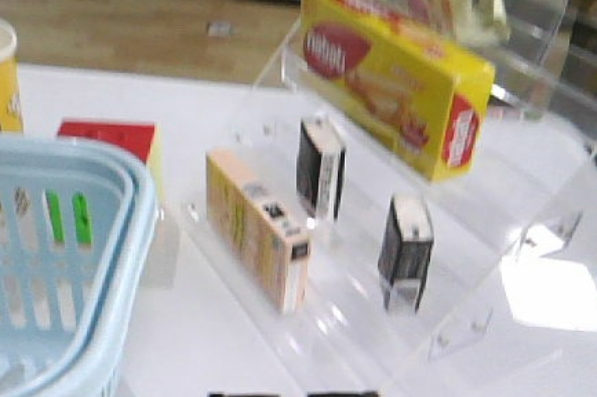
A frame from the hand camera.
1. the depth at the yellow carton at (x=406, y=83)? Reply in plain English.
I'd estimate 49.0cm.
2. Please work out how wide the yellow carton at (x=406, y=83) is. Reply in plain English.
Approximately 8.6cm.
